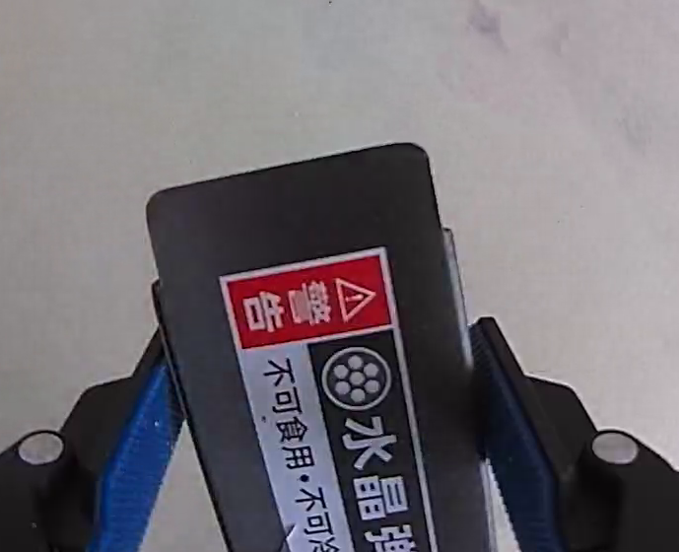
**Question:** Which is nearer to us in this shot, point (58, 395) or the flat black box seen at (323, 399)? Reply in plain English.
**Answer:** Of the flat black box seen at (323, 399) and point (58, 395), the one nearer the lens is the flat black box seen at (323, 399).

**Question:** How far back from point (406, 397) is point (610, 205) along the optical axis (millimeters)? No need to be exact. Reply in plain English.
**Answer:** Compared with point (406, 397), point (610, 205) is farther from the lens by 255 mm.

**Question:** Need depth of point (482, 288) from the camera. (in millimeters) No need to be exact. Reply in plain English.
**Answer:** Point (482, 288) lies at roughly 309 mm from the camera.

